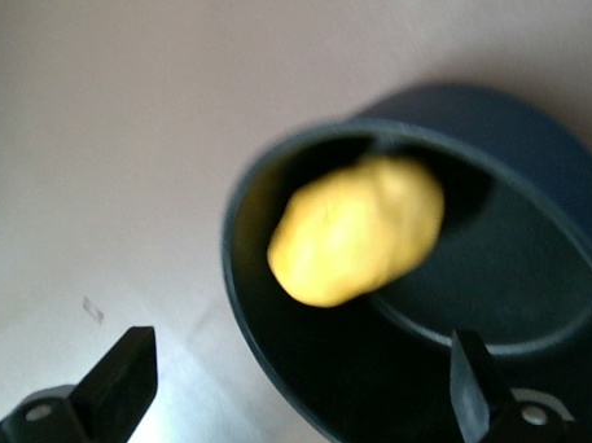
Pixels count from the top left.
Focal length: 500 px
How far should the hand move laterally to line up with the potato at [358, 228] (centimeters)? 1.8 to the right
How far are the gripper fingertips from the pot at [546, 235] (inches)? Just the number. 5.1
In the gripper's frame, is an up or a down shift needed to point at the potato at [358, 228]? up
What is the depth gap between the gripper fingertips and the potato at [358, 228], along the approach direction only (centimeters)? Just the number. 4.9
